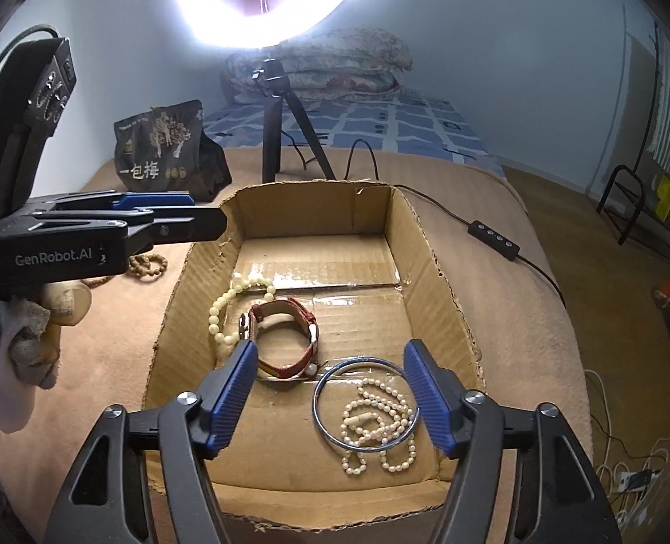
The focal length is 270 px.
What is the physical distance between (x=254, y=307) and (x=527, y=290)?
27.0 cm

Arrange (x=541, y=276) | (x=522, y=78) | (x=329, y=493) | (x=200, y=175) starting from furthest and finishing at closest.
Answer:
(x=522, y=78), (x=200, y=175), (x=541, y=276), (x=329, y=493)

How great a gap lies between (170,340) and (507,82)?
171.5cm

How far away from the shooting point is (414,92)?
1192mm

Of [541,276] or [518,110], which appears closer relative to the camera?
[541,276]

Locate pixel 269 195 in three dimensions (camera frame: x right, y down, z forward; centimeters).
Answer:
(-6.5, -7.6, 25.8)

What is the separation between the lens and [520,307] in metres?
0.225

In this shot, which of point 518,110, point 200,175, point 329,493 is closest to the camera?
point 329,493

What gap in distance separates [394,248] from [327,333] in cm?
10.8

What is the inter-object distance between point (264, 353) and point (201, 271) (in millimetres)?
81

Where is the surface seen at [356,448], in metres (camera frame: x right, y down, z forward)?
(0.013, 0.103, 0.136)

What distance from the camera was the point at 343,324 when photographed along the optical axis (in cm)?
21.2

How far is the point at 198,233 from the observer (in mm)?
127

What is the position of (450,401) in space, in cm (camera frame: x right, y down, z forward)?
(3.5, 4.0, 7.1)

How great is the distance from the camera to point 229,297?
217mm

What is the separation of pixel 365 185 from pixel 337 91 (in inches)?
34.84

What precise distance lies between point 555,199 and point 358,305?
5.087 feet

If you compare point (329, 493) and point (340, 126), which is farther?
point (340, 126)

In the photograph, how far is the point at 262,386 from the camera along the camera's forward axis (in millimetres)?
173

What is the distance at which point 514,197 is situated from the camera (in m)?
0.395

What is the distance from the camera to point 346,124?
67.3 cm

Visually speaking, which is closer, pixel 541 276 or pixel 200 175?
pixel 541 276

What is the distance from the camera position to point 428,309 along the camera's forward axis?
7.22 inches
